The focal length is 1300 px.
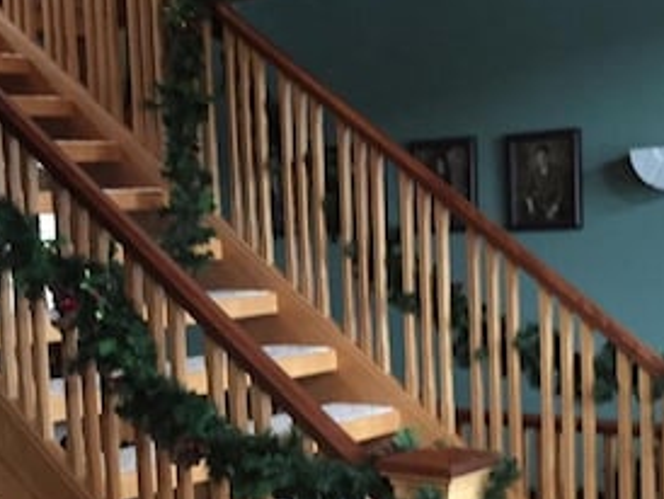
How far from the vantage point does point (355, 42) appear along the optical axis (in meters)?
6.33

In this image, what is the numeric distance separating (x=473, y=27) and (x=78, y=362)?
3202mm

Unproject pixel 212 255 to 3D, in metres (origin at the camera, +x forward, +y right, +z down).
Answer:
(4.58, -0.42, 0.02)

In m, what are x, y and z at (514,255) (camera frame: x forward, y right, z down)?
(4.00, 0.55, 0.02)

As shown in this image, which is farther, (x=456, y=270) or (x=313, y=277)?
(x=456, y=270)

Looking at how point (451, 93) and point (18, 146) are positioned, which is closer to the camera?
point (18, 146)

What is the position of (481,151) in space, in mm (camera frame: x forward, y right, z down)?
(5920, 653, -428)

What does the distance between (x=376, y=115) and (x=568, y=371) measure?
260cm

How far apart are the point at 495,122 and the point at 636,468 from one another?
2.01 meters

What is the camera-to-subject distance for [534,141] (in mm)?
5720

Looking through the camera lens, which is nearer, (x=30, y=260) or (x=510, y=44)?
(x=30, y=260)

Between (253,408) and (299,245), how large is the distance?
5.59ft

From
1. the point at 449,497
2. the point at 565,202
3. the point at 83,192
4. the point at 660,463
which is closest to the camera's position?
the point at 449,497

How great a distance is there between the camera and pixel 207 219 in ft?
15.6

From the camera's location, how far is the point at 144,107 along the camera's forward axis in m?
4.91

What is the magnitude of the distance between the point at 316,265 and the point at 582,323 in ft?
3.30

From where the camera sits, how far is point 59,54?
5175 mm

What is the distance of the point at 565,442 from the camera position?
3980 mm

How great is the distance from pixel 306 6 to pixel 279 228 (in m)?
1.21

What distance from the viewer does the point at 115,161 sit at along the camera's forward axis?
490 cm

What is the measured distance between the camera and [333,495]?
2.84 meters

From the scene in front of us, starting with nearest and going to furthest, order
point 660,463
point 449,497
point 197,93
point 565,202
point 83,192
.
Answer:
point 449,497 → point 83,192 → point 660,463 → point 197,93 → point 565,202

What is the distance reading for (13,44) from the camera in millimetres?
5253
